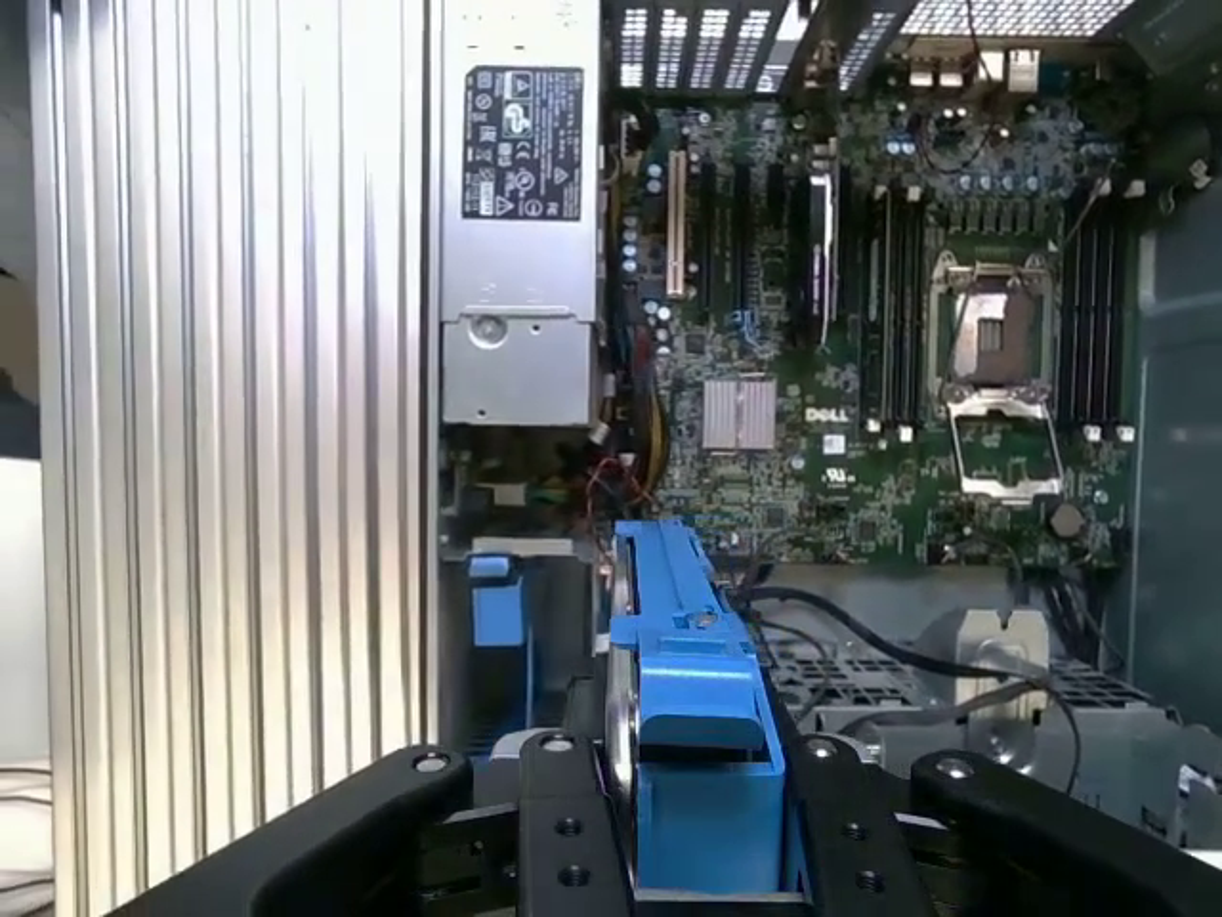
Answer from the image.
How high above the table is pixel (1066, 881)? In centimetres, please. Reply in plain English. Its height is 41.9 cm.
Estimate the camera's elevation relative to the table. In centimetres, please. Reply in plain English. The camera is at 50.3 cm.
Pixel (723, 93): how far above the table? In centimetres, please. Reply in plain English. It's 3.0 cm up.
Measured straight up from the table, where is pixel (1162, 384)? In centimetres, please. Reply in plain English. Its height is 4.5 cm.
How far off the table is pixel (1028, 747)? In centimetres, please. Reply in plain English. Its height is 10.9 cm.
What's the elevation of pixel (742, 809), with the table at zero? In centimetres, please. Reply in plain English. It's 40.6 cm up.
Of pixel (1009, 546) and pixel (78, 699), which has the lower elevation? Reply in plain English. Pixel (78, 699) is lower.
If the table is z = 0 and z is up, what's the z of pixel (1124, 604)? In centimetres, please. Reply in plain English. Its height is 2.2 cm.
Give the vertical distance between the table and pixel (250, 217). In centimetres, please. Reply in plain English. Its height is 0.0 cm.
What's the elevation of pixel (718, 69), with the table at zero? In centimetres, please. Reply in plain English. It's 6.1 cm up.
